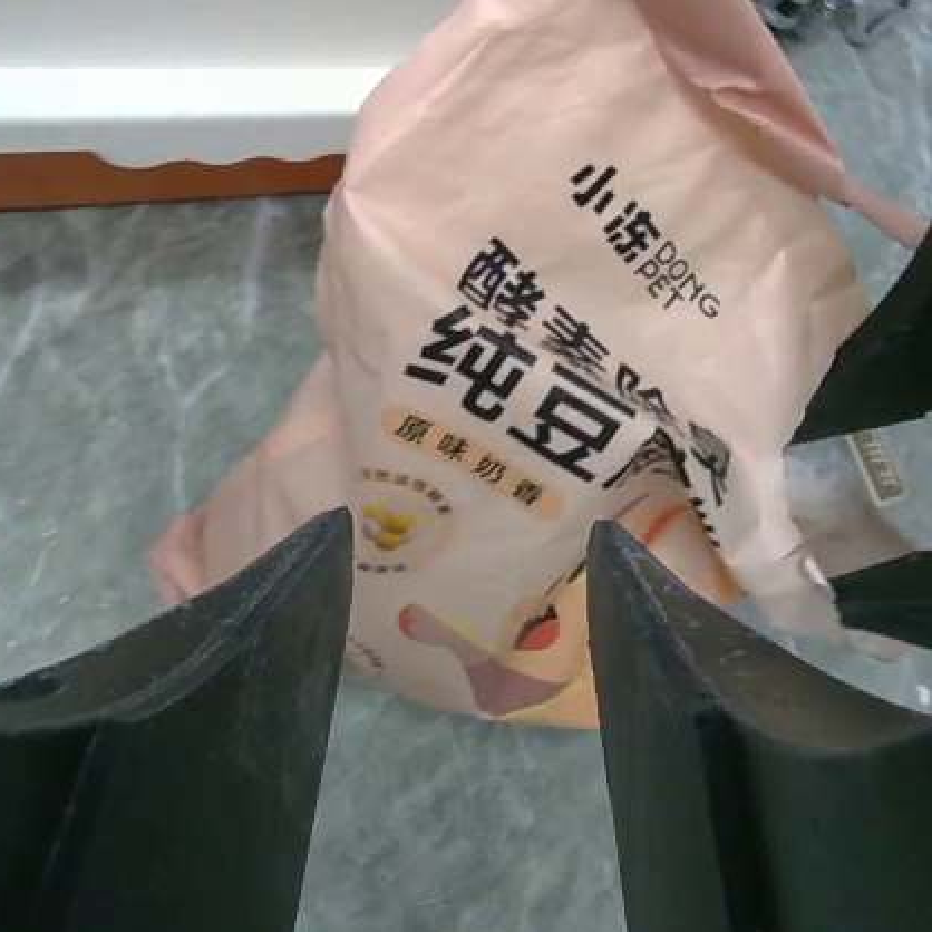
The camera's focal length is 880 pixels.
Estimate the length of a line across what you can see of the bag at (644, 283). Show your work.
Actual size ≈ 22.6 cm
Edge pixels: (443, 708), (765, 29)
Size in the image = √((765 - 443)² + (708 - 29)²) = 751 px
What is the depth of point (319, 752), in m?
0.13
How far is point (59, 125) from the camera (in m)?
0.29
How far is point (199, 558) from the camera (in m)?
0.33
